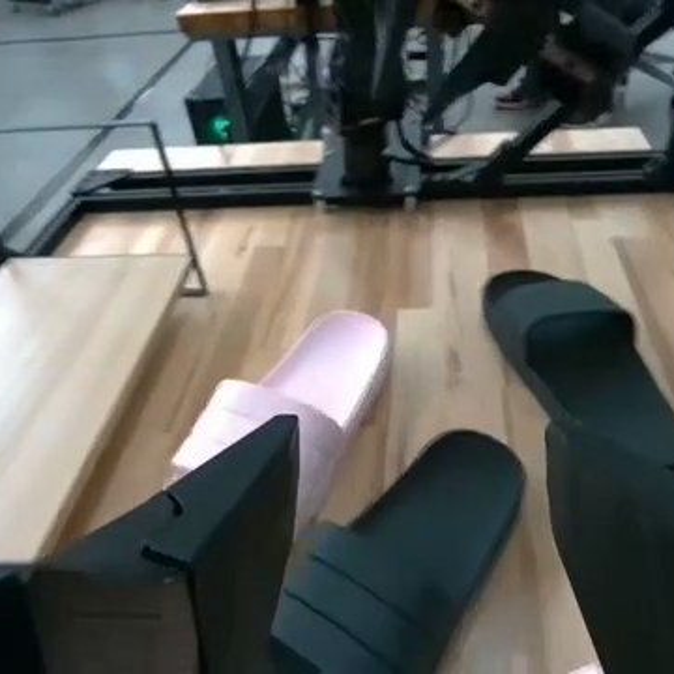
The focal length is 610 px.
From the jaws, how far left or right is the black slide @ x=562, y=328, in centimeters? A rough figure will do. About 13 cm right.
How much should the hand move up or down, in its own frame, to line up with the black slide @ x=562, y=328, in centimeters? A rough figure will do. Move 10 cm down.
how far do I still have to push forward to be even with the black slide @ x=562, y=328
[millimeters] That'd be 356 mm.
